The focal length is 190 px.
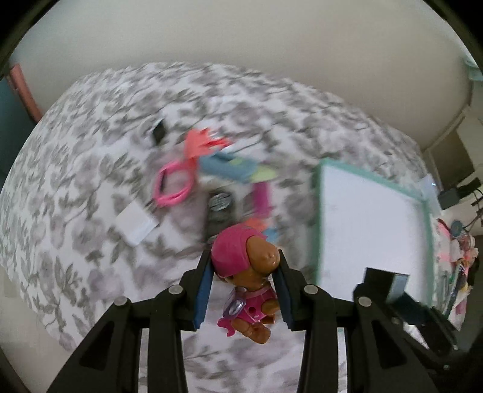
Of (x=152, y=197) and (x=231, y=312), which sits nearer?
(x=231, y=312)

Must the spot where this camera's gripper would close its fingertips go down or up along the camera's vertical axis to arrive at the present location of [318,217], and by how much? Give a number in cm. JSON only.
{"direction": "up", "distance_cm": 2.2}

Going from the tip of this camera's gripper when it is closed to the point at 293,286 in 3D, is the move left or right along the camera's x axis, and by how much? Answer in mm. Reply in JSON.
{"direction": "right", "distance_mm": 27}

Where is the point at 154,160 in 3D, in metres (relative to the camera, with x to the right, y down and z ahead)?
(-0.130, -0.071, 0.252)

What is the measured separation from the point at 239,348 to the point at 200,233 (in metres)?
0.149

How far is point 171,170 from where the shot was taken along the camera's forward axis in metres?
0.241

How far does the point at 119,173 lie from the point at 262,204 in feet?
0.729

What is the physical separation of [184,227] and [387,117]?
24.49 inches

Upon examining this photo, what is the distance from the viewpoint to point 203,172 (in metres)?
0.215

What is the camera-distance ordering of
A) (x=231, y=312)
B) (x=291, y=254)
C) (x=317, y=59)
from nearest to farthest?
1. (x=231, y=312)
2. (x=291, y=254)
3. (x=317, y=59)

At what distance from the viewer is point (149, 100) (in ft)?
1.009

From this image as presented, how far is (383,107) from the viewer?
1.193 feet

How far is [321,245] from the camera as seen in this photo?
19.8 centimetres

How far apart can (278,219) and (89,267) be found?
273mm

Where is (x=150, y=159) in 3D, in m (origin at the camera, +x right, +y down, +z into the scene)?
(-0.137, -0.073, 0.253)

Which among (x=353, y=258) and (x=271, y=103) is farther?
(x=271, y=103)

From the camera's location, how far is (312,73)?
36.7 cm

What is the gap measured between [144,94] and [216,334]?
1.516ft

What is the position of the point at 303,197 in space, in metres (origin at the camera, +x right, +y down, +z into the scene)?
(0.088, -0.014, 0.251)

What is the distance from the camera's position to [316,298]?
0.073m

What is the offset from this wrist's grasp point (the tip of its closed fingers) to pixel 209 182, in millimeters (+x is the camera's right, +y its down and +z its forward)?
(-38, -67, 92)

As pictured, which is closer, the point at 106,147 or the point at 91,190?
the point at 91,190

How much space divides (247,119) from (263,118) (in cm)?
2.8

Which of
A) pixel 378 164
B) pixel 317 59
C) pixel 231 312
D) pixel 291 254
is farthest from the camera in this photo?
pixel 317 59

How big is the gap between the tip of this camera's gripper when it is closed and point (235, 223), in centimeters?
10.0

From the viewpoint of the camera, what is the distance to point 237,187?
0.813 ft

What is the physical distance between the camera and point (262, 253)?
0.102 m
